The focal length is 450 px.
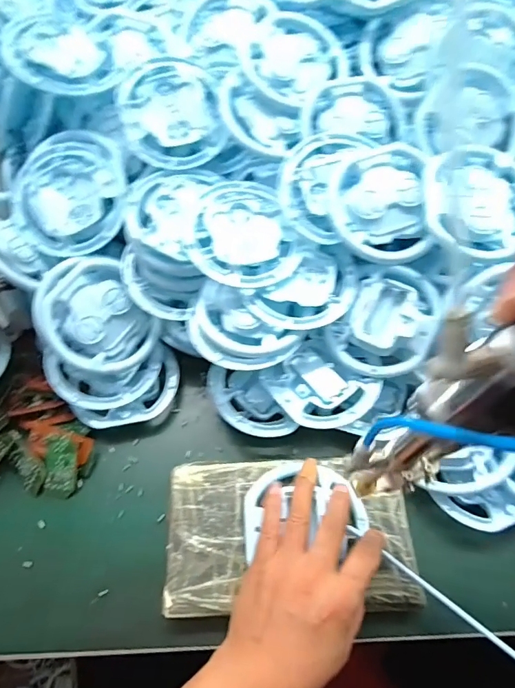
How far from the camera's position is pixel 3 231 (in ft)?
1.340

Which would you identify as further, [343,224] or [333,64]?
[333,64]

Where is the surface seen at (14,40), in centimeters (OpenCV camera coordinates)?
(-21.9, -27.2, 41.3)

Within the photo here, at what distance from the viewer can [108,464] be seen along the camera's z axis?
42.4cm

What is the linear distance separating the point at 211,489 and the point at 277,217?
251 mm

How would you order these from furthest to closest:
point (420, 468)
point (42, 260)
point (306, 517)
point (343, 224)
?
point (42, 260) → point (343, 224) → point (306, 517) → point (420, 468)

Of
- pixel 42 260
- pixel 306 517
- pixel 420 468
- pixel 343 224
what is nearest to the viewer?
pixel 420 468

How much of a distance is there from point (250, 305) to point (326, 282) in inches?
2.76

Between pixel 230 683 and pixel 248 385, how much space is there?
0.767ft

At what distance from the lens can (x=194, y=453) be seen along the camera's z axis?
0.428 meters

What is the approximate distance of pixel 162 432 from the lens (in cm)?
44.3

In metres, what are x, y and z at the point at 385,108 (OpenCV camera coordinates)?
(0.123, -0.224, 0.433)

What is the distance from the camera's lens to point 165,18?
18.06 inches

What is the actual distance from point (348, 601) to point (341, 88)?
42.4 centimetres

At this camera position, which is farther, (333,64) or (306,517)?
(333,64)

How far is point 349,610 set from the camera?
0.291m

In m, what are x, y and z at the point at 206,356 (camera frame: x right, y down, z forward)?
(-0.043, 0.011, 0.382)

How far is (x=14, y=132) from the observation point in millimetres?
466

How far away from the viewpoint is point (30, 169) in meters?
0.426

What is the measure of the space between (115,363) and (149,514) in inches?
5.57

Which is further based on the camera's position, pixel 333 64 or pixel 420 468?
pixel 333 64

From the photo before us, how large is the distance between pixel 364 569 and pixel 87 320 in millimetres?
307

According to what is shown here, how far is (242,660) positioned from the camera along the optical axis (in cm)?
27.8
